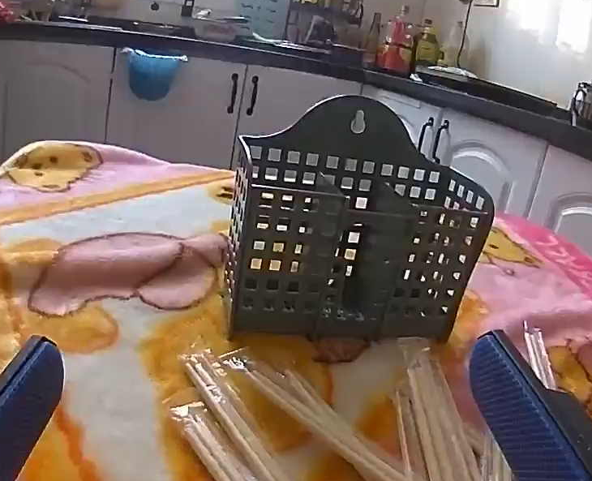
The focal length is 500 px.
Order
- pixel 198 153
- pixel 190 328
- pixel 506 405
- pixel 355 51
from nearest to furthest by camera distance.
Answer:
pixel 506 405
pixel 190 328
pixel 198 153
pixel 355 51

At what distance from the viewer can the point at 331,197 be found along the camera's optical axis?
1.006ft

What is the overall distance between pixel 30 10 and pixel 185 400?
1.756 metres

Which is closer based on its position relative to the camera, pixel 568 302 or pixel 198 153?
pixel 568 302

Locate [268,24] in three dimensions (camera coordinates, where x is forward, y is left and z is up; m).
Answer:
(1.958, 0.105, 0.901)

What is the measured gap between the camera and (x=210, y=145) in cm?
153.8

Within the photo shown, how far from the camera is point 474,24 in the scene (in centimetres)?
186.5

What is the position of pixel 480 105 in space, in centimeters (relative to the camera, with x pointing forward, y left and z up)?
(112.0, -45.0, 31.7)

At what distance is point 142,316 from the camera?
32.8cm

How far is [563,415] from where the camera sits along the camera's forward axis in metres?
0.079

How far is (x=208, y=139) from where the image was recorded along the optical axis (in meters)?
1.527

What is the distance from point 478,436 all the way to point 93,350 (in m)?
0.234

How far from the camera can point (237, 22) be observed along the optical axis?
5.533ft

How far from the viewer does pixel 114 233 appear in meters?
0.439

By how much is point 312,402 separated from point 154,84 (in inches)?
49.03

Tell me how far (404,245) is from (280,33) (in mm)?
1874

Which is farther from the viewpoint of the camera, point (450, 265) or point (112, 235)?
point (112, 235)

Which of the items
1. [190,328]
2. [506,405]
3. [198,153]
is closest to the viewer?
[506,405]

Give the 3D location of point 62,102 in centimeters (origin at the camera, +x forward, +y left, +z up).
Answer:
(131.5, 68.2, 40.0)

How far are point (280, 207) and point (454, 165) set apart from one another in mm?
1038

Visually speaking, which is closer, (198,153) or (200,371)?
(200,371)

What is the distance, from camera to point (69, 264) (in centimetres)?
35.0

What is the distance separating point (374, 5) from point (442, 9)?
12.48 inches
